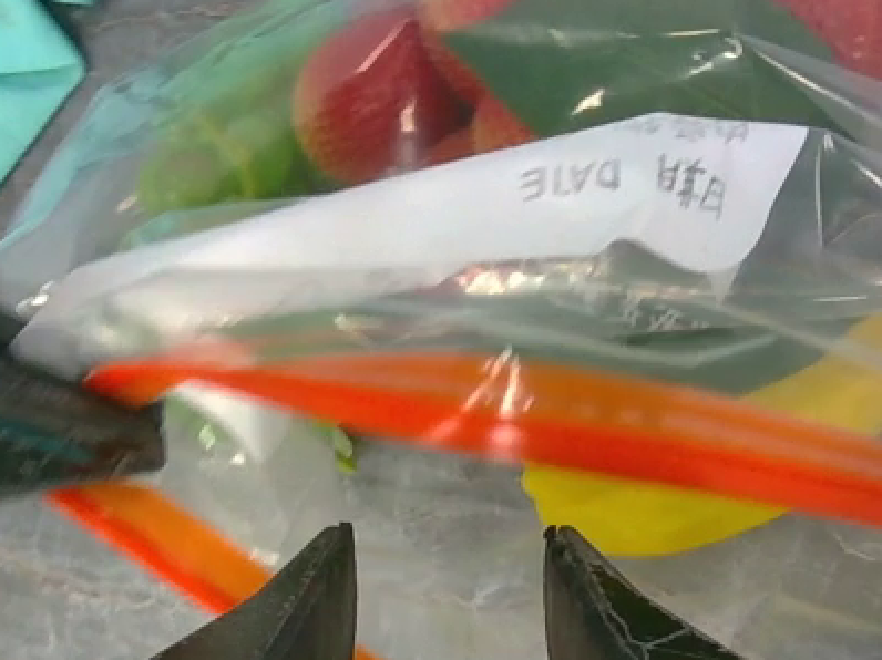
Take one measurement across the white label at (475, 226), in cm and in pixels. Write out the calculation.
Real size ≈ 10.2 cm
Opposite edges: (77, 270), (777, 193)
Size in pixels = √((777 - 77)² + (270 - 193)²) = 704 px
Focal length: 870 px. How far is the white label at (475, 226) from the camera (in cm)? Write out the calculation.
Depth = focal length · real size / size in pixels = 870 · 10.2 / 704 = 12.6 cm
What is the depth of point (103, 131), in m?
0.27
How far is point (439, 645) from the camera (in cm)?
25.1
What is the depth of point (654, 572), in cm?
23.8
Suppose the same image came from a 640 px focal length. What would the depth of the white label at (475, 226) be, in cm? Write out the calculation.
Depth = focal length · real size / size in pixels = 640 · 10.2 / 704 = 9.3 cm
